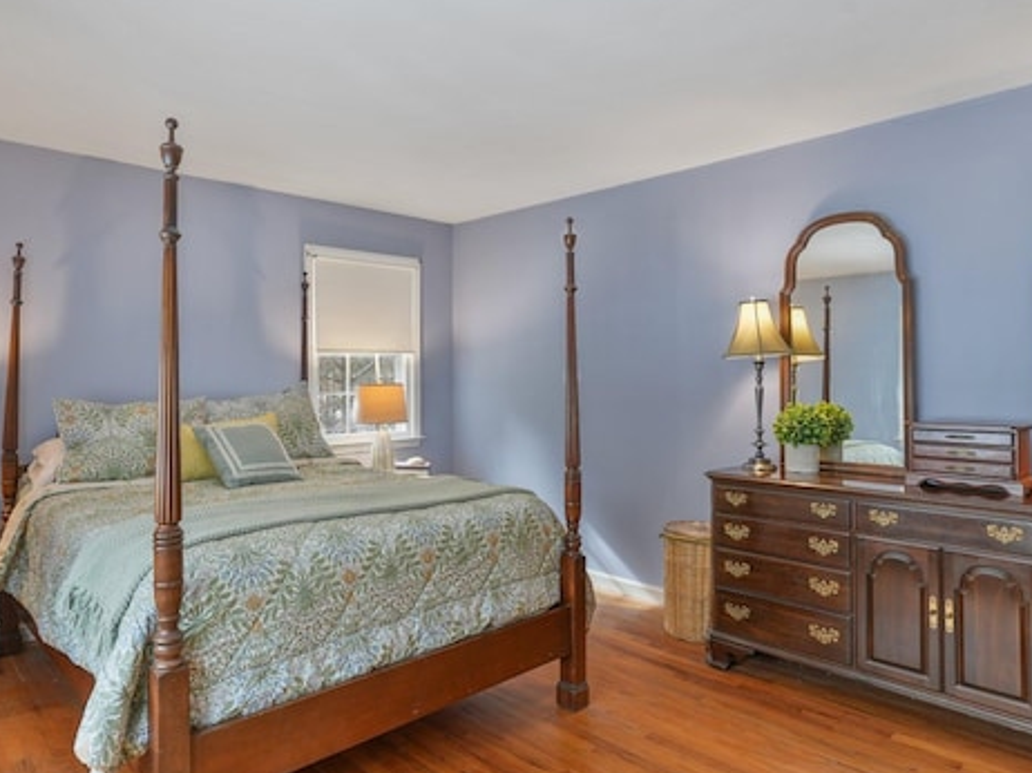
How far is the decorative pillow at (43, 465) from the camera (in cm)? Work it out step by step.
Endpoints: (51, 438), (40, 486)
Physical size ≈ 22.8 cm
Size in the image = sqrt((51 - 40)^2 + (486 - 438)^2) = 49 px
Focal length ≈ 730 px
Depth = focal length * physical size / size in the image = 730 * 22.8 / 49 = 339.7 cm
